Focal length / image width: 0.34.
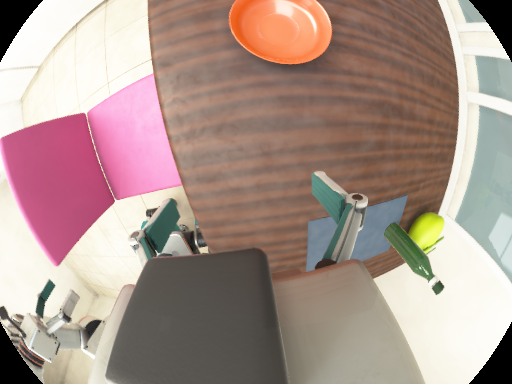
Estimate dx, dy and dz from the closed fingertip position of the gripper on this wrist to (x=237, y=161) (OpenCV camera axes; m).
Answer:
(-0.026, -0.069, 0.193)

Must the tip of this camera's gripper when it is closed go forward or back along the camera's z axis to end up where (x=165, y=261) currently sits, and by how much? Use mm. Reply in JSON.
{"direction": "back", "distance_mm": 138}

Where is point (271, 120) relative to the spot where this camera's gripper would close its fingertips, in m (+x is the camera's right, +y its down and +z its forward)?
(0.045, -0.149, 0.157)

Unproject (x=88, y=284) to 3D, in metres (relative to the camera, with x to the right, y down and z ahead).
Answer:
(-3.483, 1.923, 1.989)

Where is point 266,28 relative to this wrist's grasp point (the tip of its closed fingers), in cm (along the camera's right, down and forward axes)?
(3.5, -32.5, 5.9)

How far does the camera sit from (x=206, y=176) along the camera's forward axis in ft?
1.231

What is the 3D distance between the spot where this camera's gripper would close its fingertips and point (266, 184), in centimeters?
22.6

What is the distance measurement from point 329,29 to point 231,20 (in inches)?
7.14

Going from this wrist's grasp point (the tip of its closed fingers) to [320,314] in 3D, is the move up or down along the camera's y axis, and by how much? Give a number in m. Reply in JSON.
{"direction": "down", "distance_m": 0.029}

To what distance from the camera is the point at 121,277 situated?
1.755m

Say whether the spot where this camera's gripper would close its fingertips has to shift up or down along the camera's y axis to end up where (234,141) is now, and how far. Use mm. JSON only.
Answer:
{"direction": "up", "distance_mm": 108}

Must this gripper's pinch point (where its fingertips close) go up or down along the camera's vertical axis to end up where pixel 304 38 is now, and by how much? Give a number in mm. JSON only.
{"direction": "up", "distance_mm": 310}

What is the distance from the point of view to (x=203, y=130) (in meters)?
0.329

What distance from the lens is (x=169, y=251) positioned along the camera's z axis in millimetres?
762

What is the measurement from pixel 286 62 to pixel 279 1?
0.166 metres

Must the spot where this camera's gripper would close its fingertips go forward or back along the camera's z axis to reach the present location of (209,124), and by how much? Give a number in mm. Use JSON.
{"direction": "forward", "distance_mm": 152}

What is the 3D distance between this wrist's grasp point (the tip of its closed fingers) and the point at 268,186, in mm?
229

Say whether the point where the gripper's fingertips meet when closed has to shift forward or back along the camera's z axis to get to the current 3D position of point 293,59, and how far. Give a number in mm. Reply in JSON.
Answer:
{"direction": "forward", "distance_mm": 79}

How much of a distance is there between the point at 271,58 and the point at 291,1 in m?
0.159

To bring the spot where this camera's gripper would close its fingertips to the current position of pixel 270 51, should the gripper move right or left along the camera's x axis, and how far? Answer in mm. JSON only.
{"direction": "right", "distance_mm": 42}
